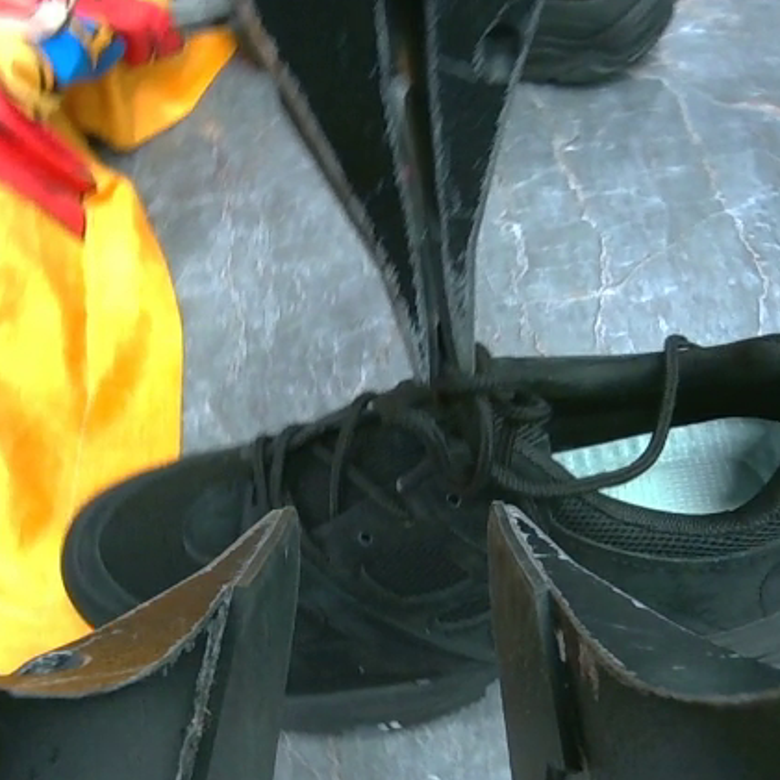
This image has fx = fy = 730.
1. Are my fingertips within 230 millimetres of the shoe at (734, 525)?
yes
